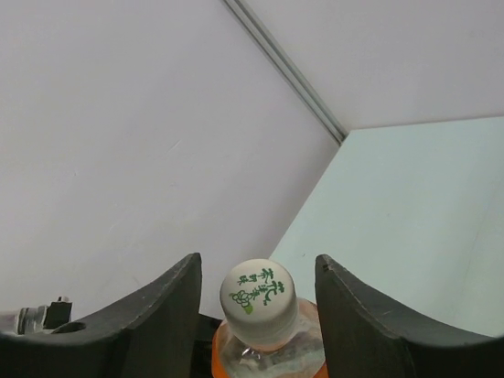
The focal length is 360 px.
Edge to edge, how wide is the white cap at pixel (x=257, y=293)? Roughly is fine. Answer in a sentence. Answer: Width-wise, the white cap at pixel (x=257, y=293) comes in at 3cm.
Find the distance between the white cap at pixel (x=257, y=293) and the bottle at pixel (x=269, y=371). Roughly is fine. Answer in a sentence. Answer: The distance separating the white cap at pixel (x=257, y=293) and the bottle at pixel (x=269, y=371) is roughly 5cm.
Tell me the distance from the camera to the bottle at pixel (x=269, y=371). Roughly is fine. Answer in a sentence. Answer: The camera's distance to the bottle at pixel (x=269, y=371) comes out to 16cm.
Give me the depth of the white cap at pixel (x=257, y=293). Roughly is fine. Answer in a sentence. Answer: From the lens, the white cap at pixel (x=257, y=293) is about 13cm away.
